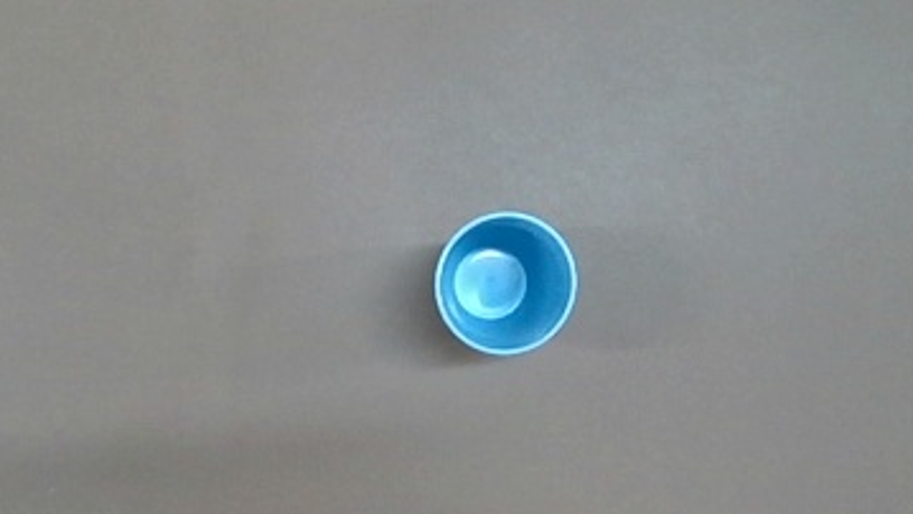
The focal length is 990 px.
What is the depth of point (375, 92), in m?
0.637
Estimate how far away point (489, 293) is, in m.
0.636
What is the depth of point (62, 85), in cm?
64.1
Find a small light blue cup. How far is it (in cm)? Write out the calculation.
Pixel: (509, 276)
Opposite edges: (506, 212), (506, 354)
Apparent size = 354 - 212 = 142 px
Physical size ≈ 8.7 cm
Distance = focal length · physical size / apparent size = 990 · 8.7 / 142 = 60.7 cm
